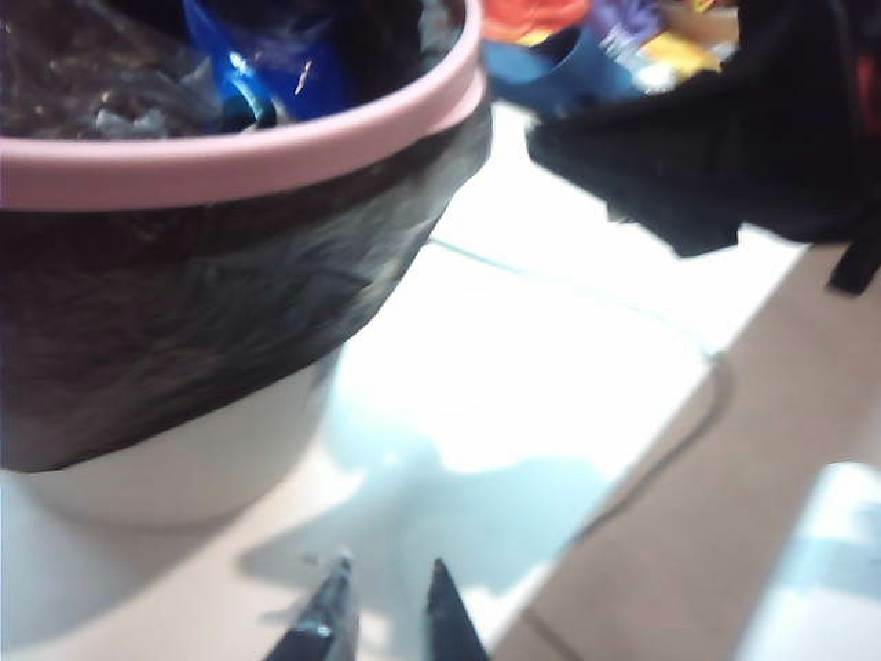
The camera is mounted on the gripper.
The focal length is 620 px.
**To fix the centring error on the trash can at 187,278, should the camera be rotated left or right?**
left

**Right or left: which direction should I push the trash can at 187,278 to close its gap with the photo's centre line?**
right

